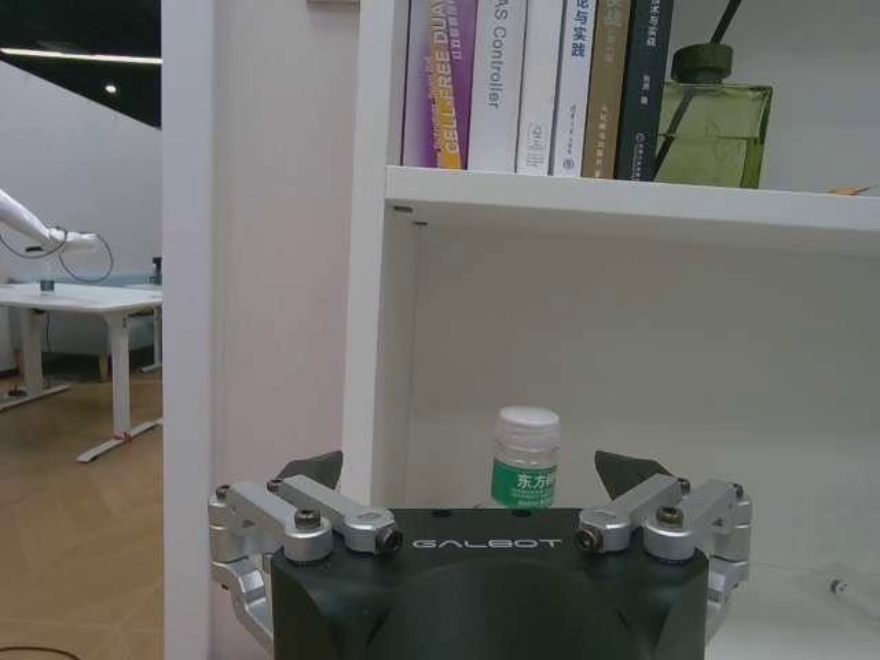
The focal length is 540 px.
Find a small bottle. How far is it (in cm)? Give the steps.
Position in the image: (527, 432)
Endpoints: (495, 455), (555, 460)
Apparent size = sqrt((555 - 495)^2 + (460 - 455)^2) = 60 px
True size: about 3.7 cm
Distance from the camera = focal length * true size / apparent size = 540 * 3.7 / 60 = 33.3 cm
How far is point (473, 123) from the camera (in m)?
0.344
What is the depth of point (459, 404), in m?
0.554
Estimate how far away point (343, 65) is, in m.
0.519
